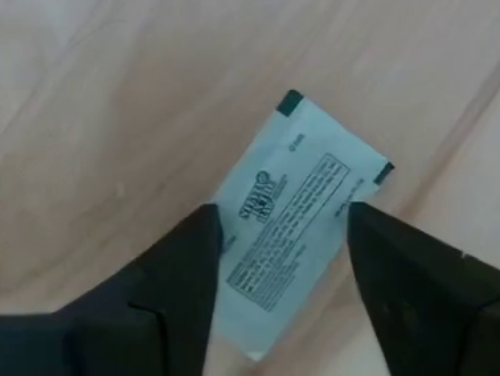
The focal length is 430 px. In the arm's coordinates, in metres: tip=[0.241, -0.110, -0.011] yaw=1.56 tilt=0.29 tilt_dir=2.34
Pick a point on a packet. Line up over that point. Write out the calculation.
Packet: at (263, 217)
Where the gripper would land: (279, 217)
Error right in the image ≈ -0.006 m
Error up in the image ≈ 0.004 m
Image right, in the arm's axes = (cos(yaw), sin(yaw)) = (cos(1.56), sin(1.56)) = (0.011, 1.000)
Image up, in the arm's axes = (-sin(yaw), cos(yaw)) = (-1.000, 0.011)
Move = error right × image right + error up × image up = -0.006 × (0.011, 1.000) + 0.004 × (-1.000, 0.011) = (-0.004, -0.006) m
Target = tip + move = (0.241, -0.110) + (-0.004, -0.006) = (0.237, -0.116) m
Distance to move = √((-0.004)² + (-0.006)²) = 0.007 m
Lined up already (within 0.02 m)? 0.007 < 0.02, so yes
